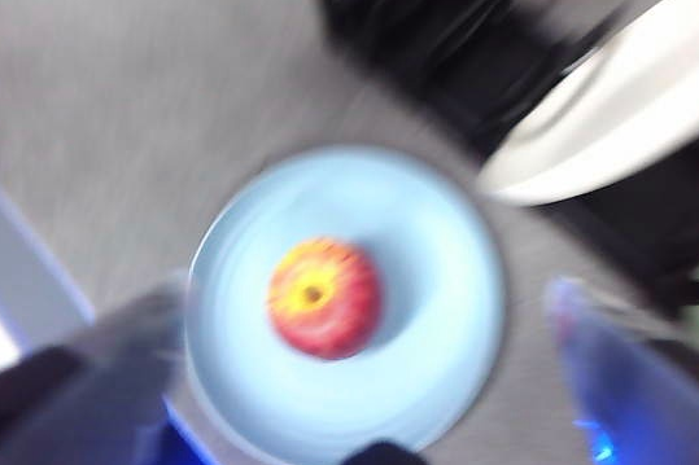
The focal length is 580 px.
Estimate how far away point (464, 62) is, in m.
0.45
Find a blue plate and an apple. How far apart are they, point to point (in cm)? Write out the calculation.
Blue plate: at (300, 411), depth ≈ 36.2 cm
Apple: at (326, 290), depth ≈ 32.6 cm
Difference across the image ≈ 8.3 cm
Depth difference = 36.2 − 32.6 = 3.6 cm
Distance = √(difference across the image² + depth difference²) = √(8.3² + 3.6²) = 9.0 cm
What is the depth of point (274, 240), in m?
0.41
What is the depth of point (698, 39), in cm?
25.1
